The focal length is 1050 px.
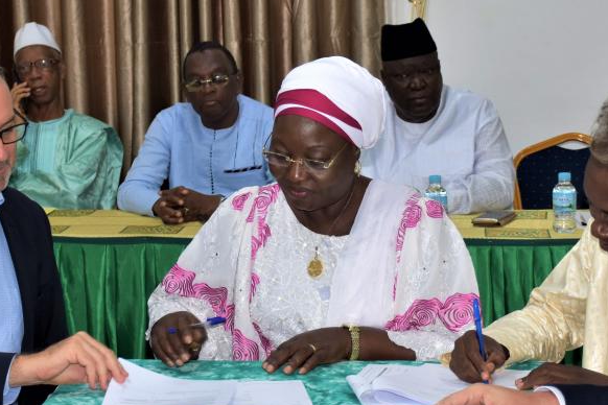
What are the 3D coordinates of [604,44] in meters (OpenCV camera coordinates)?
(1.85, -0.98, 6.50)

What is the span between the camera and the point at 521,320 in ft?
9.13

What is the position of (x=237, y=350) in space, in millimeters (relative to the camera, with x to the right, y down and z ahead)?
(-187, 414, 2970)

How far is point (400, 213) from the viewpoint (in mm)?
2923

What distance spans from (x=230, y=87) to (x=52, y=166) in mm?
1123

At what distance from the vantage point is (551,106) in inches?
259

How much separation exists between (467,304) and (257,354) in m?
0.60

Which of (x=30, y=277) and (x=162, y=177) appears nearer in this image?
(x=30, y=277)

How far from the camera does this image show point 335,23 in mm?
6412

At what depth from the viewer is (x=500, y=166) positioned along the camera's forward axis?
17.7 ft

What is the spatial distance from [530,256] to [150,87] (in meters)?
3.13

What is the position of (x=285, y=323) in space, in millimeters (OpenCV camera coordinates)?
(-51, 331, 2905)

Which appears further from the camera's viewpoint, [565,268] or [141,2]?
[141,2]

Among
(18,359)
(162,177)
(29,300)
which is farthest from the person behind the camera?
(162,177)

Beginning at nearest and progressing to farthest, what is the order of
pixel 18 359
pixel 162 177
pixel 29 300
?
pixel 18 359
pixel 29 300
pixel 162 177

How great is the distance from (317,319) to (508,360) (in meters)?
0.58

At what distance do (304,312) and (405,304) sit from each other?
0.91 feet

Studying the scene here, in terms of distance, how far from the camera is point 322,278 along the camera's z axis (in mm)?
2914

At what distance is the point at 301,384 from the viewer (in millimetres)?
2249

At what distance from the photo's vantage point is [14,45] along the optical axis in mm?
6482

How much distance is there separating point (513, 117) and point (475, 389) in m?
4.88

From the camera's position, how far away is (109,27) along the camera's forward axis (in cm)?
651

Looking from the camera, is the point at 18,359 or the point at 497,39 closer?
the point at 18,359
